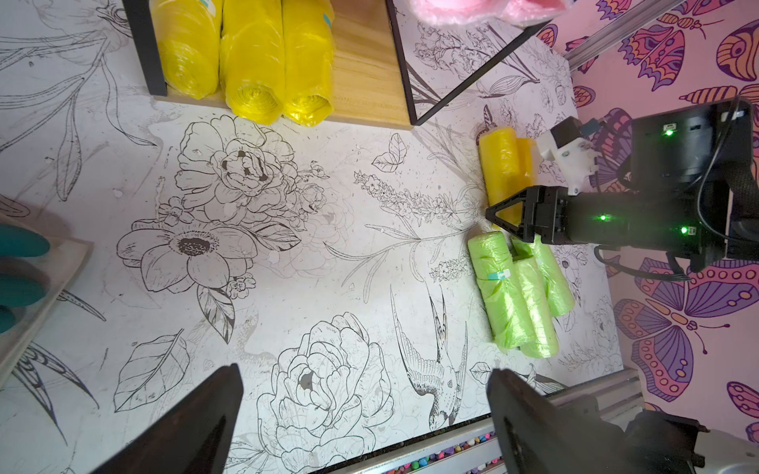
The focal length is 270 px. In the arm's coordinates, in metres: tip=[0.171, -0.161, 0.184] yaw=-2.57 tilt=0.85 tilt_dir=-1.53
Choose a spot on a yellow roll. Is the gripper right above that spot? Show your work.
Yellow roll: pixel (503, 165)
Spot straight below the gripper: (270, 333)
Offset right in the picture: about 0.310 m
Offset up in the picture: about 0.214 m
Picture right, in the arm's axes = (cos(yaw), sin(yaw)) = (cos(-2.57), sin(-2.57)) = (-0.841, -0.541)
Picture up, in the arm's axes = (-sin(yaw), cos(yaw)) = (0.541, -0.841)
Move = offset right * picture right + offset up * picture up = 0.310 * (-0.841, -0.541) + 0.214 * (0.541, -0.841) = (-0.145, -0.348) m
Target = tip + move = (0.171, -0.161) + (-0.145, -0.348) = (0.026, -0.509) m
Length of the move = sqrt((-0.145)^2 + (-0.348)^2) = 0.377 m
Lined up (within 0.02 m)? 0.377 >= 0.02, so no
